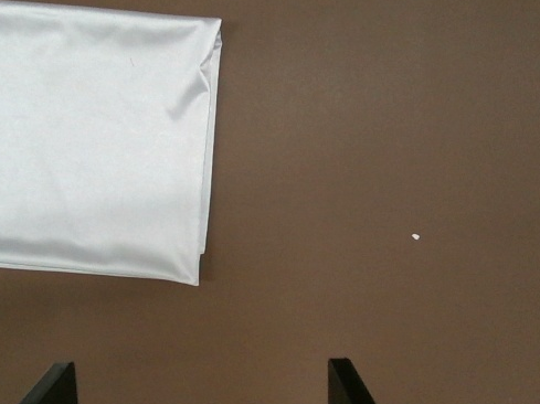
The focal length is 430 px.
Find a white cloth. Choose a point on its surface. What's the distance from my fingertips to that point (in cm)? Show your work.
Where the fingertips would meet: at (204, 365), depth ≈ 16.4 cm
White cloth: at (46, 130), depth ≈ 56.5 cm
Forward = object depth − fingertip depth = 56.5 − 16.4 = 40.1 cm
Right of the fingertips ≈ -23.5 cm
Down from the fingertips ≈ -16.6 cm
Distance = √(forward² + right² + down²) = √(40.1² + (-23.5)² + (-16.6)²) = 49.4 cm
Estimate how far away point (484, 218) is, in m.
0.59
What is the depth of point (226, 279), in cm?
60.3
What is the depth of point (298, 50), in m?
0.55
